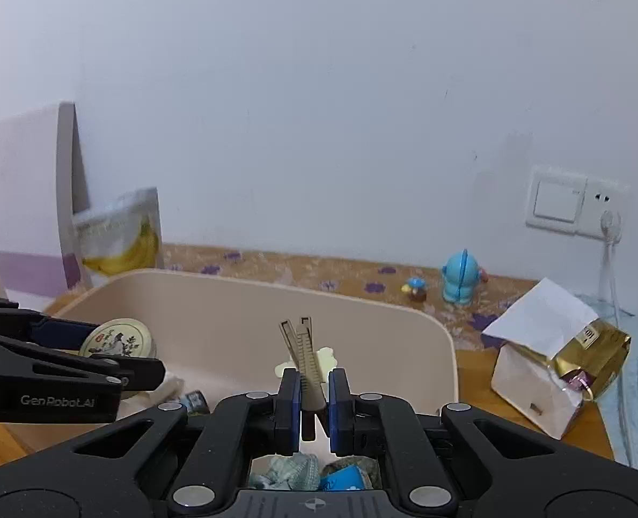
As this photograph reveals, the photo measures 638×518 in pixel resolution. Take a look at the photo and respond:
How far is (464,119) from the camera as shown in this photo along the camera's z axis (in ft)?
1.643

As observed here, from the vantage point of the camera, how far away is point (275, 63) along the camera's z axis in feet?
1.726

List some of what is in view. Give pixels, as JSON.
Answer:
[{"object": "tan clip", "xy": [303, 361]}]

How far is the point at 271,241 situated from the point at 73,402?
1.725 feet

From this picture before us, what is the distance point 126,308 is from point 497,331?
35.0cm

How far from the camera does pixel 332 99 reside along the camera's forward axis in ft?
1.746

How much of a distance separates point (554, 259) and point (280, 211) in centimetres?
43.7

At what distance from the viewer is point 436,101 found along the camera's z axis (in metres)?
0.500

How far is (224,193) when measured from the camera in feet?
2.071

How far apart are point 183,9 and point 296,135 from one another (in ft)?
0.924

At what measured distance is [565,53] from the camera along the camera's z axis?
420mm

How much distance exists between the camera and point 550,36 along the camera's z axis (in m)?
0.415

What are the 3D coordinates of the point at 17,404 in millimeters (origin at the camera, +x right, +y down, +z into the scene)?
(-112, 52, 110)

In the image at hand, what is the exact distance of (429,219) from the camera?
0.572 m

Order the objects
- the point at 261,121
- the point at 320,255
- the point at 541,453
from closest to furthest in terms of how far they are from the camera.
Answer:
the point at 541,453
the point at 261,121
the point at 320,255

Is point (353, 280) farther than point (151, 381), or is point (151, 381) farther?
point (353, 280)

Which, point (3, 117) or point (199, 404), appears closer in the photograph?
point (199, 404)

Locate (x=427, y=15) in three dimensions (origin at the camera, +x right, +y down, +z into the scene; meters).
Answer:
(0.144, -0.327, 0.450)
